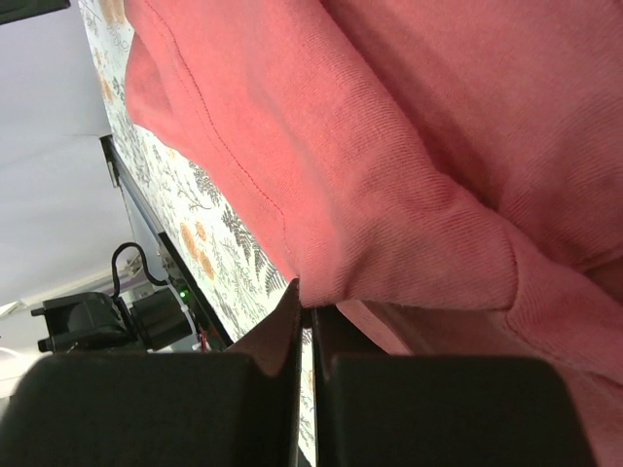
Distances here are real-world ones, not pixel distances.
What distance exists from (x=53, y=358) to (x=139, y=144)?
16.16 inches

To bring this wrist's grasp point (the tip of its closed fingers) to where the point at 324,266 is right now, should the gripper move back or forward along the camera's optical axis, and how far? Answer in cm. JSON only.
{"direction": "back", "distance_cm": 5.1}

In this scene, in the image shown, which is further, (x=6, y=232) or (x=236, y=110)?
(x=6, y=232)

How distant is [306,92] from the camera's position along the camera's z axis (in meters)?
0.092

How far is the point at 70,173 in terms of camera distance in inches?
22.38

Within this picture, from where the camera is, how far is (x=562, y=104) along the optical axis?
69mm

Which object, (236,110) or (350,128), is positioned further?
(236,110)

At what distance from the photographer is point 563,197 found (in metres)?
0.074

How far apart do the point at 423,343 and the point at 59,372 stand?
0.346ft

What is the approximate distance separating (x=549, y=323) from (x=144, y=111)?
22.2 centimetres

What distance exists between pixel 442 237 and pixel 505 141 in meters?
0.026

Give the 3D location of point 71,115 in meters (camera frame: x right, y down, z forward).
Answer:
(-0.327, -0.167, 0.514)

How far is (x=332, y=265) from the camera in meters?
0.095

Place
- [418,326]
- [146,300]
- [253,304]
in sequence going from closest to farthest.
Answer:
[418,326] → [253,304] → [146,300]

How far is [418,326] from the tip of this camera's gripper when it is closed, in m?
0.047

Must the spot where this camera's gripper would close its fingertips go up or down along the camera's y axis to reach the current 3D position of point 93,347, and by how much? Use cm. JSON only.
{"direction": "down", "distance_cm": 8.4}

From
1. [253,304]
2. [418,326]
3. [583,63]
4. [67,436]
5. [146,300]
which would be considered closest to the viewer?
[67,436]

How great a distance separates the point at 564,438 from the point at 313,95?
8.1cm

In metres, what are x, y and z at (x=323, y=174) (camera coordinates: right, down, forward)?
(0.003, -0.015, 0.092)

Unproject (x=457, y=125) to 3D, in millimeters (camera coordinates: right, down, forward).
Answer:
(34, -27, 90)

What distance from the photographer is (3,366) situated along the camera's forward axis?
32.1cm

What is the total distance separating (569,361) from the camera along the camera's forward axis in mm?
70

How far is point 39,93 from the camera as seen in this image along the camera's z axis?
0.475 m

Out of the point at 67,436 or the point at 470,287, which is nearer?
the point at 67,436

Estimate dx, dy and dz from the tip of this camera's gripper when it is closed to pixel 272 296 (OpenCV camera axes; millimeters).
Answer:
(-23, 17, 90)

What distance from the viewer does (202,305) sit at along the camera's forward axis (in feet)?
1.333

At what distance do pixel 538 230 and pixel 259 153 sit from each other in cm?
8.9
